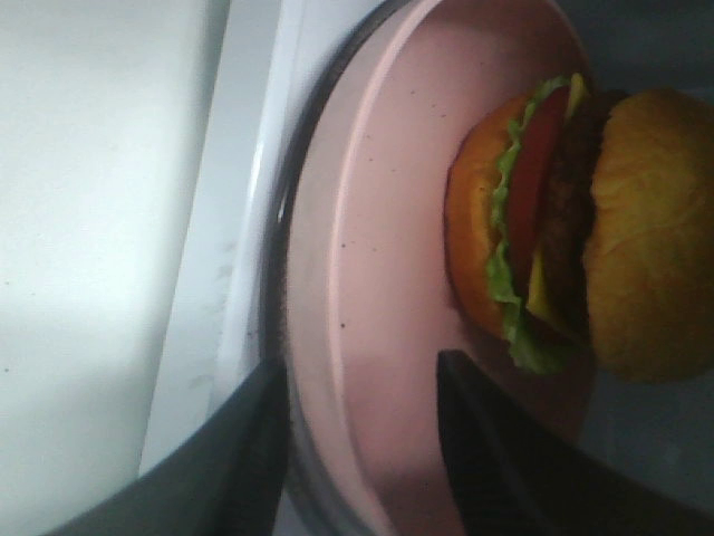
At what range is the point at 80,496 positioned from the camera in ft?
0.550

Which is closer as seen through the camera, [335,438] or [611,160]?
[335,438]

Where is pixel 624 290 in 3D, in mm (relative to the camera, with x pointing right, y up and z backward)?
(81, -13, -171)

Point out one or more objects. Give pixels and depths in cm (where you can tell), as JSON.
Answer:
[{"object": "burger", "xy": [557, 223], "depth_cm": 18.4}, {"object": "plate", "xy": [380, 257]}]

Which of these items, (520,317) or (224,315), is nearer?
(224,315)

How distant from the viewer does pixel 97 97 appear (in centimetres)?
15.7

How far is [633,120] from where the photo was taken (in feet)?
0.598

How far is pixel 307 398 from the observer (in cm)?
14.3

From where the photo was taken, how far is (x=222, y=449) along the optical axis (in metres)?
0.077

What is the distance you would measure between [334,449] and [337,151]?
76 mm

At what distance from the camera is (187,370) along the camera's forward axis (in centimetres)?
14.9

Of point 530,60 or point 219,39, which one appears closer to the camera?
point 219,39

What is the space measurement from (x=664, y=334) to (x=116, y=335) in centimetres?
16.6

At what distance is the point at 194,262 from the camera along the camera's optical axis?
156 mm

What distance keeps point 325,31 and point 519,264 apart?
0.099 m

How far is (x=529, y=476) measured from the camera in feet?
0.253

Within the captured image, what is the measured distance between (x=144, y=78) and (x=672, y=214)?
6.33 inches

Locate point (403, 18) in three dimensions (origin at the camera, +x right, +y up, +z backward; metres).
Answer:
(0.012, 0.060, -0.148)
